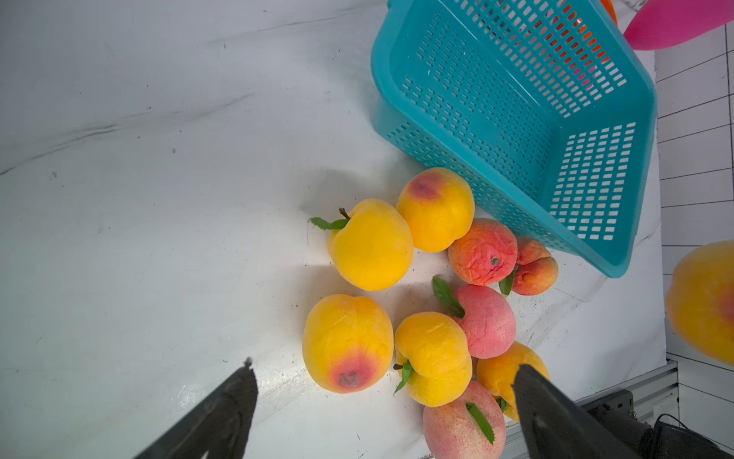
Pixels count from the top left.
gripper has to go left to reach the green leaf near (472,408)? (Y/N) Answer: N
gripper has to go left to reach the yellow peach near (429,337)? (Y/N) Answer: N
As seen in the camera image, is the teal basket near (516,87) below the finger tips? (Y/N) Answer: N
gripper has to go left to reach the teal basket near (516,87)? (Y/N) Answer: N
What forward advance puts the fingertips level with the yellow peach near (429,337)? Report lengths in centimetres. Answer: 10.3 cm
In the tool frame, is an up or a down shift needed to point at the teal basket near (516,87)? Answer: up
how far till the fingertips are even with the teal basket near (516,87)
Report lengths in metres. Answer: 0.360 m
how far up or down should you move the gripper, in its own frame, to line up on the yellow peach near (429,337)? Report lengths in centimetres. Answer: down: 9.7 cm
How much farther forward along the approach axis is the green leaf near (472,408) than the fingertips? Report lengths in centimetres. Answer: 8.6 cm
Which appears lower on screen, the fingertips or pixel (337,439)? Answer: pixel (337,439)
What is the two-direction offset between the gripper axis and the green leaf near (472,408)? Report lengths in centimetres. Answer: right: 9.3 cm; down: 16.9 cm
